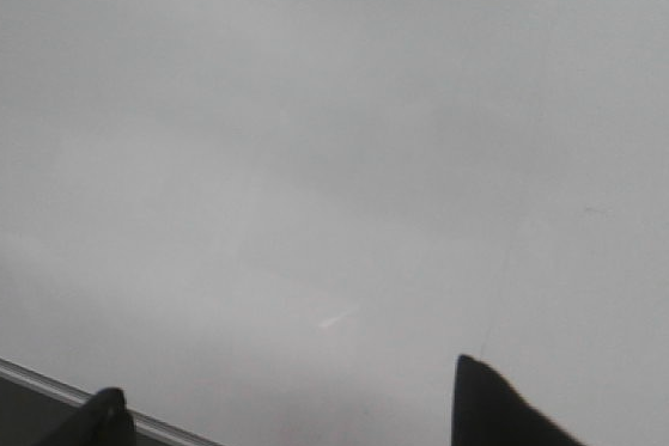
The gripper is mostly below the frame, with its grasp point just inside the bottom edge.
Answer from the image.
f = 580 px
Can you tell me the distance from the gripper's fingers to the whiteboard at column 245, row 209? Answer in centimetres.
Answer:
About 21.2 centimetres.
